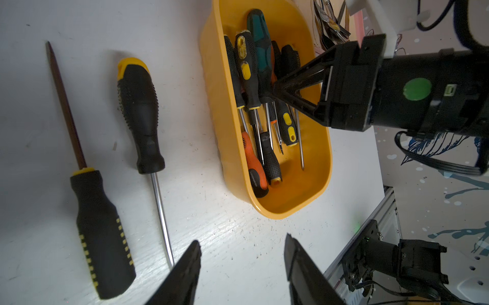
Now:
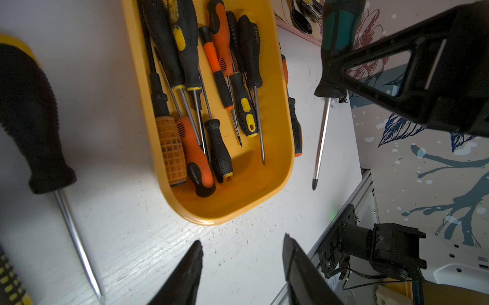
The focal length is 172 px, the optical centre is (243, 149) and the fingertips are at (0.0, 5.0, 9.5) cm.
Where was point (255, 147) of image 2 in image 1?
[294, 155]
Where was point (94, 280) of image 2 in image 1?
[169, 250]
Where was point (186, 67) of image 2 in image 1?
[249, 91]
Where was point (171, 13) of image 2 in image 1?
[240, 52]
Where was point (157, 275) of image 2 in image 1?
[209, 256]
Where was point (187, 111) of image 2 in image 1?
[244, 127]
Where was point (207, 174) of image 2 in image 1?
[263, 178]
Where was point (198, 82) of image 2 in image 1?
[258, 103]
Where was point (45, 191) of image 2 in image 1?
[147, 172]
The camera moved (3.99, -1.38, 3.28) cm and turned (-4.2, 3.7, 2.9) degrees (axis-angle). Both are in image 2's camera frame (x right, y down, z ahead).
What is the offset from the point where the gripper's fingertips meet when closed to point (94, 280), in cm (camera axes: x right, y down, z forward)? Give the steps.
In image 1: (169, 250)
Lens distortion: small
With the camera's turn undone = (169, 250) rotated by (4.2, -3.7, -2.9) degrees = (164, 240)
Shift in x = 164 - 94 = 70 px
Pixels from centre = 164 - 243 = -79 px
Depth = (focal length × move right - pixels from centre × move ahead) / shift = (172 × 3.99 - (-79) × 3.28) / 70 = (686.28 - (-259.12)) / 70 = 945.4 / 70 = 13.5 cm
Right of the camera ≈ -11.8 cm
Down from the camera ≈ 9.7 cm
From the fingertips = (right, down, depth) - fingertips = (-11.8, 9.7, 13.5) - (0.0, 5.0, 9.5) = (-11.8, 4.7, 4.0) cm
If I closed now, would that point be between the fingertips? no
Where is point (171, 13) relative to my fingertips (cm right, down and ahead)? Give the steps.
In image 1: (240, 52)
Lens distortion: small
With the camera's turn undone = (240, 52) rotated by (4.2, -3.7, -2.9) degrees = (223, 35)
Shift in x = 223 - 171 = 52 px
Pixels from centre = 223 - 243 = -20 px
Depth = (focal length × move right - pixels from centre × move ahead) / shift = (172 × 3.99 - (-20) × 3.28) / 52 = (686.28 - (-65.6)) / 52 = 751.88 / 52 = 14.5 cm
Right of the camera ≈ -6.1 cm
Down from the camera ≈ -10.9 cm
From the fingertips = (right, down, depth) - fingertips = (-6.1, -10.9, 14.5) - (0.0, 5.0, 9.5) = (-6.1, -15.9, 5.0) cm
If I closed now, would that point be between the fingertips? no
